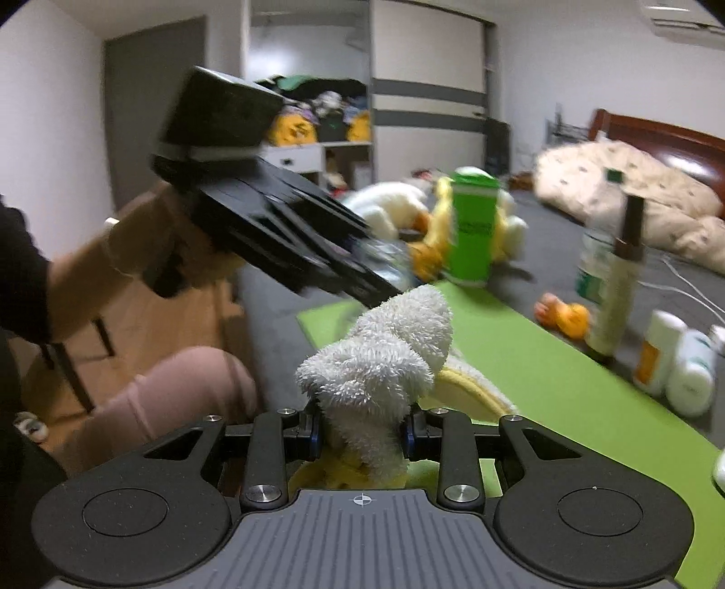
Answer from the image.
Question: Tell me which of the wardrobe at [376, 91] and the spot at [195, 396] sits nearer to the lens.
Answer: the spot at [195, 396]

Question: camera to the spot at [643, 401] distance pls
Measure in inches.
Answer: 10.1 inches

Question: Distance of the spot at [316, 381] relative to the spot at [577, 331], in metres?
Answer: 0.388 metres

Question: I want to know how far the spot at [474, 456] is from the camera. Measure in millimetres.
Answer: 71 millimetres

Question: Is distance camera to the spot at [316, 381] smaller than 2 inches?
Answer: no

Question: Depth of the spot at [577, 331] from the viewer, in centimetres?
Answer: 37.0 centimetres

